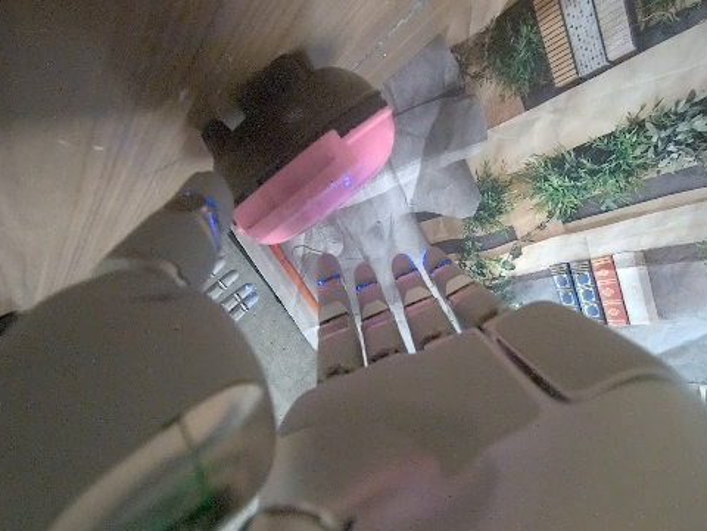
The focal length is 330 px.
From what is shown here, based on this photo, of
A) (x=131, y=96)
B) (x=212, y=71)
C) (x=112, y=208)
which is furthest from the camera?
(x=112, y=208)

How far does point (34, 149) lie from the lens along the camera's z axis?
10.7cm

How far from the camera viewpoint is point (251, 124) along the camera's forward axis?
0.169m

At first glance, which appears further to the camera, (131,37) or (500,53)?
(500,53)

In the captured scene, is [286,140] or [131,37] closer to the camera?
[131,37]

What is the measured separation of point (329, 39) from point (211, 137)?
3.29 inches

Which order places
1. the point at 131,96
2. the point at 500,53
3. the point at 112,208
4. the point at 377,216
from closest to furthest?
the point at 131,96 < the point at 112,208 < the point at 500,53 < the point at 377,216

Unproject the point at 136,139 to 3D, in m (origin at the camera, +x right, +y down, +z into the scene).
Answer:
(-0.089, -0.048, 0.145)

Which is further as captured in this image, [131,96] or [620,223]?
[620,223]

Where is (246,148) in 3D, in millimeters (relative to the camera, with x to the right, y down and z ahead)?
(-51, -52, 166)

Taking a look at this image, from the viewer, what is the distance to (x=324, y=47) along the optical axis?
0.200 meters

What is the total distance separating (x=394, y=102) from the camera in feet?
1.918

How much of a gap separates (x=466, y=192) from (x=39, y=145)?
56.5 cm

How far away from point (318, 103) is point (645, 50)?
46.6 cm

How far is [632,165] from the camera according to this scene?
44.6cm

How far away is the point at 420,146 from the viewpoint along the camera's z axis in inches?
24.23

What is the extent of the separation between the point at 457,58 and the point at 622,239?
369mm

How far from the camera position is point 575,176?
1.585 ft

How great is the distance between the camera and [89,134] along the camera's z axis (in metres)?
0.119

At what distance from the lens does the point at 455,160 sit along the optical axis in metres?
0.565

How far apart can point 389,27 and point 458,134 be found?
0.315 m

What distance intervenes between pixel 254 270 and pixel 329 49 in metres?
0.908

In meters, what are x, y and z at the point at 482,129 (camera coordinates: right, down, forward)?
(0.205, -0.197, 0.510)
